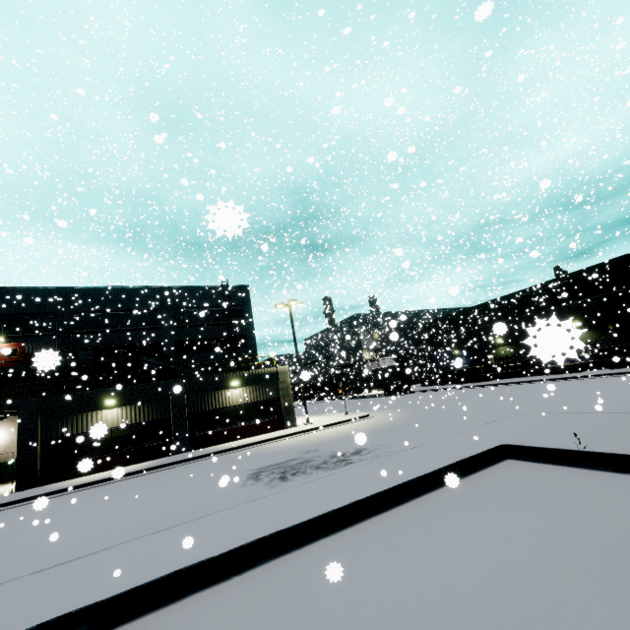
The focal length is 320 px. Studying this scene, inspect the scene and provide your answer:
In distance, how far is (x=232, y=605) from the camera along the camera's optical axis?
205 inches

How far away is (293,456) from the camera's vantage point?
15.2m

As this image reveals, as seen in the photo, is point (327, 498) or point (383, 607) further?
point (327, 498)

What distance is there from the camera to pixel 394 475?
29.0 ft

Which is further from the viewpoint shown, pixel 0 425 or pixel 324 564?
pixel 0 425

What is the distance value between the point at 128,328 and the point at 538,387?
117 feet

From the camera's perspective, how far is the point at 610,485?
7.07 m

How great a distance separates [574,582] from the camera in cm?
442

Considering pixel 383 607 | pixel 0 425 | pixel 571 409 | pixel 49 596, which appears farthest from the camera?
pixel 0 425

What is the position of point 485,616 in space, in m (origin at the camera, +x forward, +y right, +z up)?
(4.11, 2.23, -3.94)

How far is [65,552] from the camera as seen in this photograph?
819 centimetres

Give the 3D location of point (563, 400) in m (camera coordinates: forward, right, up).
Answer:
(17.53, 13.83, -4.74)

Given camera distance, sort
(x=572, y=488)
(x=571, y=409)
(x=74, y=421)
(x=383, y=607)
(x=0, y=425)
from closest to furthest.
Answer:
1. (x=383, y=607)
2. (x=572, y=488)
3. (x=571, y=409)
4. (x=74, y=421)
5. (x=0, y=425)

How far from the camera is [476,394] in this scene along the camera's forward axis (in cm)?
2773

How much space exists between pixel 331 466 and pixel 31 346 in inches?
1088

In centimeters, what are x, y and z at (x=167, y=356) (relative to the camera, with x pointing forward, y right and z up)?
(2972, -1388, -395)

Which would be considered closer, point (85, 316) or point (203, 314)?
point (203, 314)

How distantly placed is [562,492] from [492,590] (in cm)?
400

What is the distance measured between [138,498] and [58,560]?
5.79 m

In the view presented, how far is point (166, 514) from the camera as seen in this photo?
387 inches

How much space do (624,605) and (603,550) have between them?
5.13 feet

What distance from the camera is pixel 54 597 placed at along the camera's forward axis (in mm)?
5547

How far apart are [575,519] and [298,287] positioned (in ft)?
22.5
